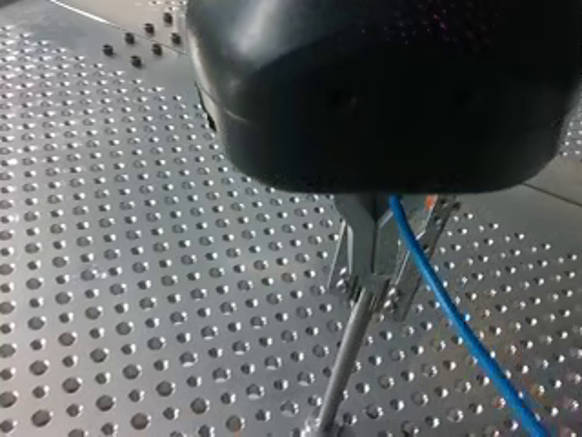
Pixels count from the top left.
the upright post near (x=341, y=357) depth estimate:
0.232 m
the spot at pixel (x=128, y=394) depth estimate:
0.281 m
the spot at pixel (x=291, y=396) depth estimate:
0.288 m
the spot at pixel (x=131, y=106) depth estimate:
0.462 m
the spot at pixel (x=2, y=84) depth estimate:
0.462 m
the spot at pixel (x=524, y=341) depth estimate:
0.332 m
